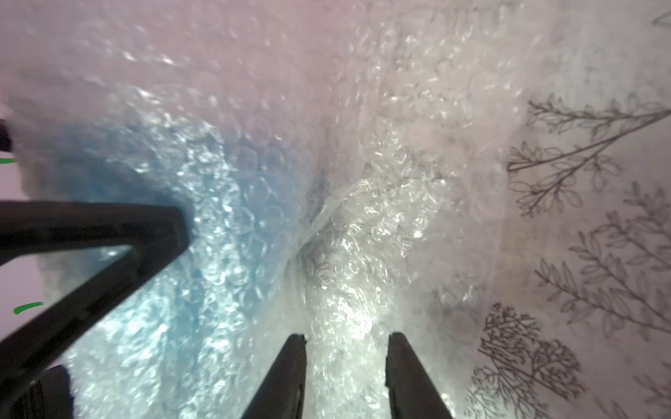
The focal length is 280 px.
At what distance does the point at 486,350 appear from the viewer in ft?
0.333

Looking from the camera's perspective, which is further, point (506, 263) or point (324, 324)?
point (324, 324)

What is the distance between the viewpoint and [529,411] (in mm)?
95

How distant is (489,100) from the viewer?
94 millimetres

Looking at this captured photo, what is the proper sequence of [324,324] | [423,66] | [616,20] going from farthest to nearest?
[324,324]
[423,66]
[616,20]

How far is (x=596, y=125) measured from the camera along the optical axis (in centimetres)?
7.8

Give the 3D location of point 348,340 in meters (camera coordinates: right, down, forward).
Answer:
(0.007, 0.061, 0.141)

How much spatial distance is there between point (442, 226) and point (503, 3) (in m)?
0.076

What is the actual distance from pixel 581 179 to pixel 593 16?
0.147ft

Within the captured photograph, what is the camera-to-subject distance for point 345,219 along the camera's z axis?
13.6 cm

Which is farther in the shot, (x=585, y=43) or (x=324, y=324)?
(x=324, y=324)

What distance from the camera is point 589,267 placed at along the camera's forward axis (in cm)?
8.2

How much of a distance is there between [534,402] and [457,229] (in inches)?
2.29

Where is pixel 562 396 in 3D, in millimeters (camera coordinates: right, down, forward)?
(73, 56, 88)

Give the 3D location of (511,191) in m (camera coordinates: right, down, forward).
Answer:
(0.061, -0.006, 0.092)

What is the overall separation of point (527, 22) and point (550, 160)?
0.043m

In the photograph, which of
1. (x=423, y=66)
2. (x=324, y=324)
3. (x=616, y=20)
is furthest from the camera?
(x=324, y=324)

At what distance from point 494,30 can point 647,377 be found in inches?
4.23

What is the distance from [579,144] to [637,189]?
0.018 meters

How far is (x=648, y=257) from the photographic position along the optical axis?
0.074m

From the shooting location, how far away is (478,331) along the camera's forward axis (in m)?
0.102

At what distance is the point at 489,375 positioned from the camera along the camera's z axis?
10.1cm
